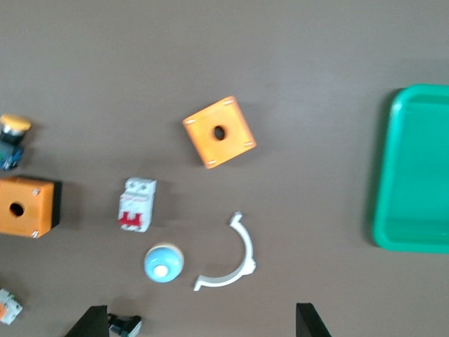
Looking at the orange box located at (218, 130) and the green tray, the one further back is the green tray.
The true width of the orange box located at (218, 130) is 3.0 inches.
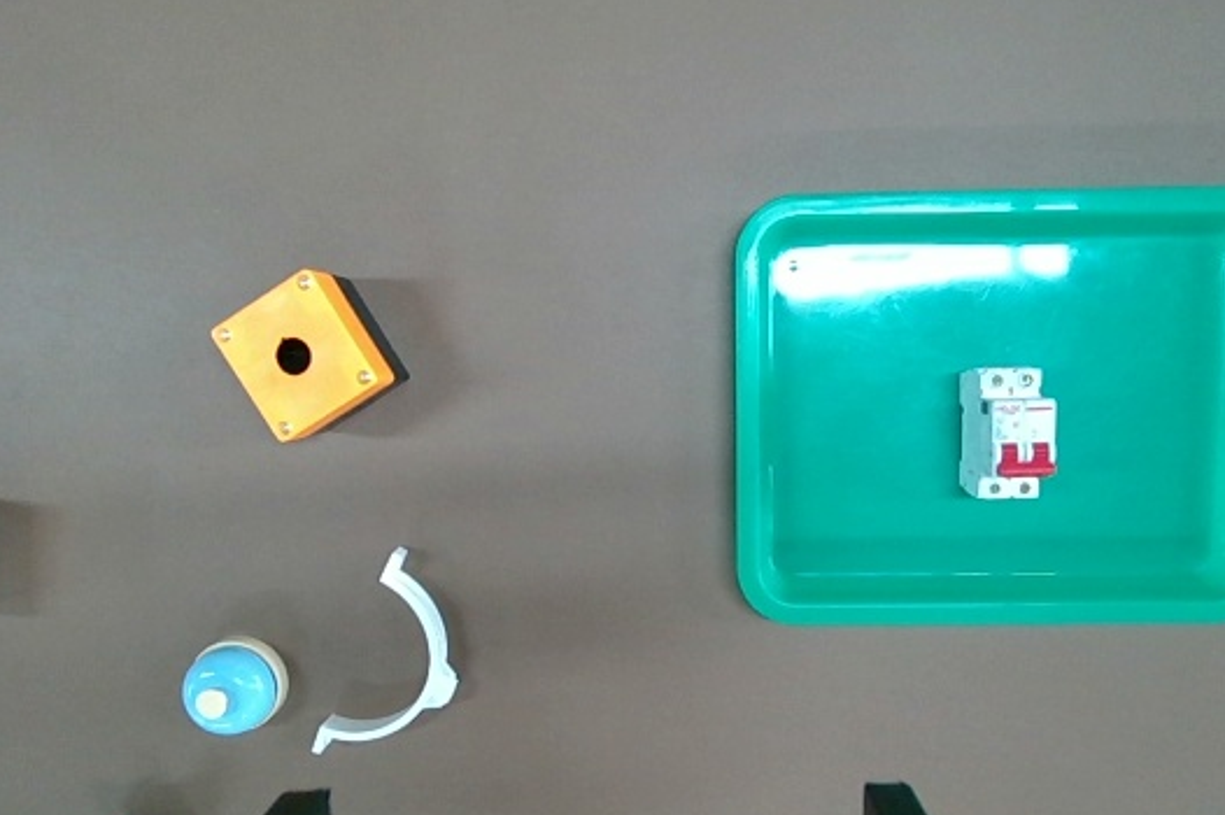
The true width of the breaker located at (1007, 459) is 2.2 inches.
